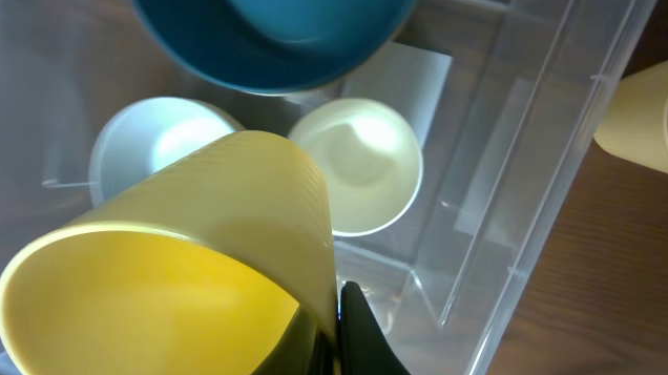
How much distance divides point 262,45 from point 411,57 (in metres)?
0.110

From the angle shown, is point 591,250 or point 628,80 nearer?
point 628,80

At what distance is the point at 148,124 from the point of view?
0.802 ft

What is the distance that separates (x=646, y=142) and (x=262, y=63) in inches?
9.20

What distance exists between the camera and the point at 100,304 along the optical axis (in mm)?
114

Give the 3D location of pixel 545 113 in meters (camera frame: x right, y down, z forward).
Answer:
(0.156, -0.054, 0.251)

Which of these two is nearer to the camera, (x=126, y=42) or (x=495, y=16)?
(x=495, y=16)

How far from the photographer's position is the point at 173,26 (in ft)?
0.662

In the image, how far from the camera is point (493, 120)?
0.257m

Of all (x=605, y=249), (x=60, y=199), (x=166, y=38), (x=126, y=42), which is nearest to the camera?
(x=166, y=38)

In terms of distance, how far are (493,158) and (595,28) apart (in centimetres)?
11.0

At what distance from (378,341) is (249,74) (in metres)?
0.188

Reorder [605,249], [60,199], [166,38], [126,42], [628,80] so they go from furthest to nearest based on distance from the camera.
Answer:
[60,199], [126,42], [605,249], [628,80], [166,38]

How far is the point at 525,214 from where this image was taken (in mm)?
265

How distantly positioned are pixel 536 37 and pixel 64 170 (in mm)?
417

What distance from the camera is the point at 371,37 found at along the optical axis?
201mm

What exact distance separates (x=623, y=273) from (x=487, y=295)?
10.1 centimetres

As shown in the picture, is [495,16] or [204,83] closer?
[495,16]

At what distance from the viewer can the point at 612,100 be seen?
0.228 meters

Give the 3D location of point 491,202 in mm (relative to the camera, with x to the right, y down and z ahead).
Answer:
(123, 11, 267)

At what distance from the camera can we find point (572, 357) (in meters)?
0.278

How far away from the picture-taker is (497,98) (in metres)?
0.254

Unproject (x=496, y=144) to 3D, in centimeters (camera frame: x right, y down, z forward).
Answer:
(12.4, -3.3, 25.9)
